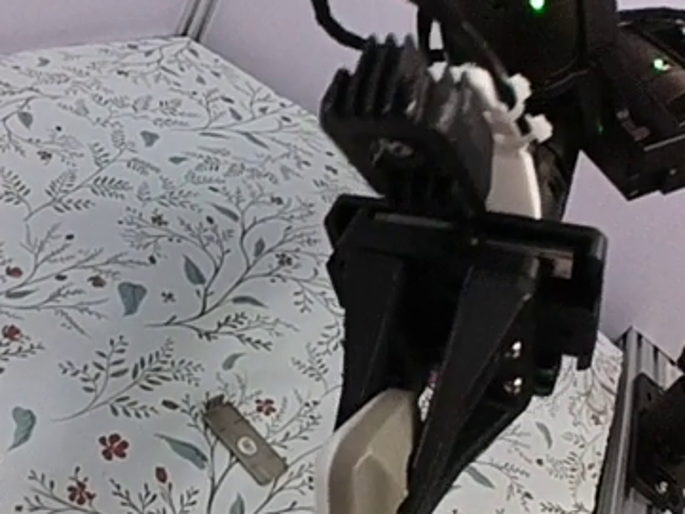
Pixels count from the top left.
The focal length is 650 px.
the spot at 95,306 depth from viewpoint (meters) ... 0.385
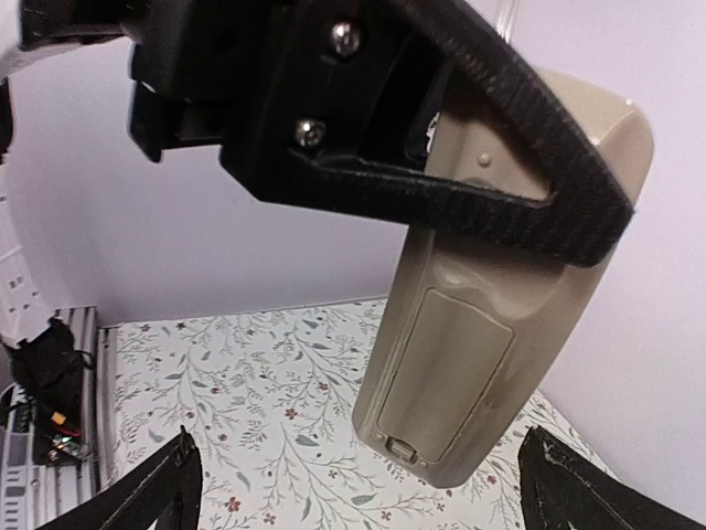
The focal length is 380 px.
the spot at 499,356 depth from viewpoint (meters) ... 0.084
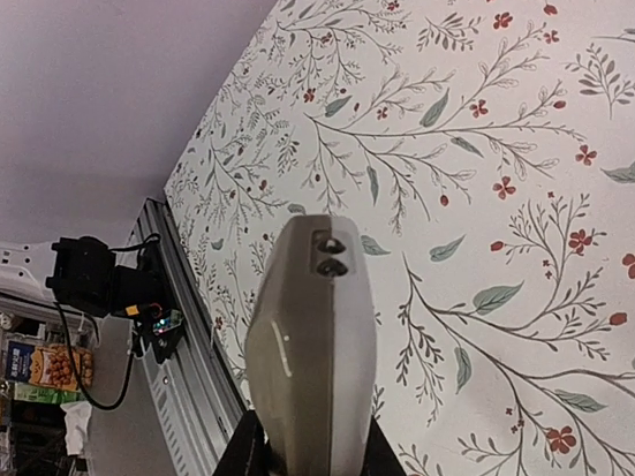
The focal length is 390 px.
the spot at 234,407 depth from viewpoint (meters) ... 0.339
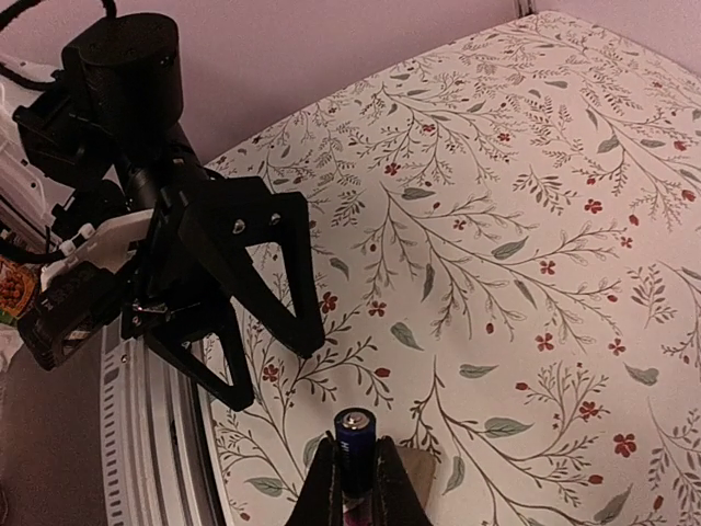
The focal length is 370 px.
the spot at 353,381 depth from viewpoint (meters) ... 0.268
